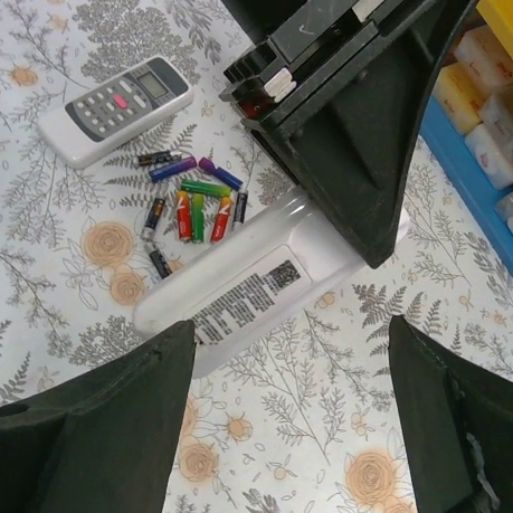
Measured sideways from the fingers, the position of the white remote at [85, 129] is 0.177 metres left.
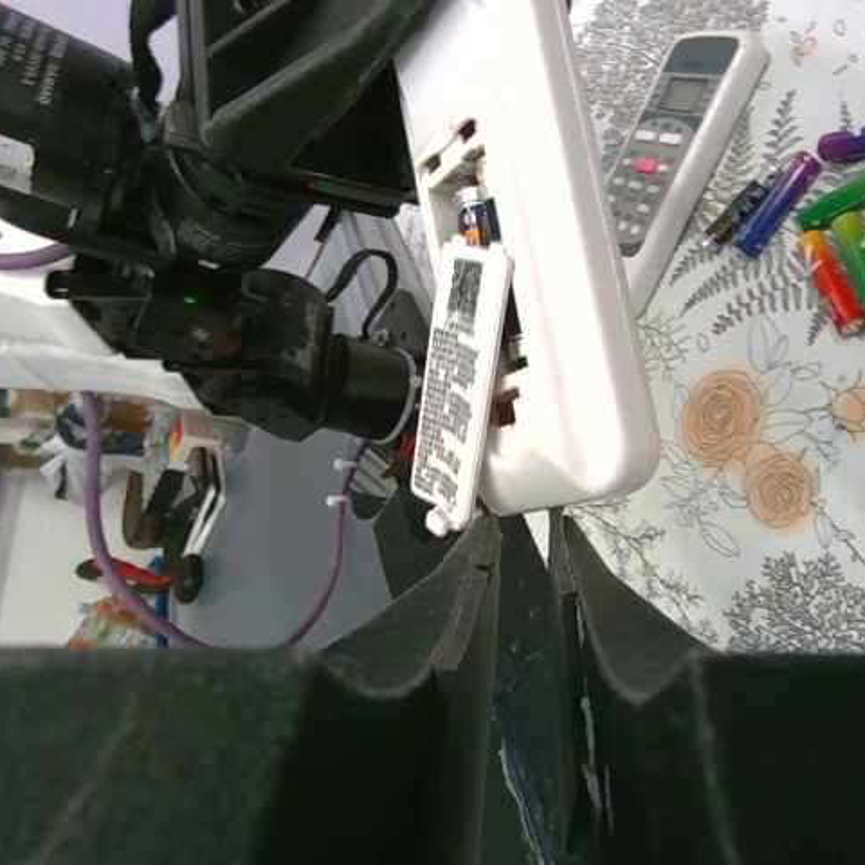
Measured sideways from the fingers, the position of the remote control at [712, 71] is 0.080 metres right.
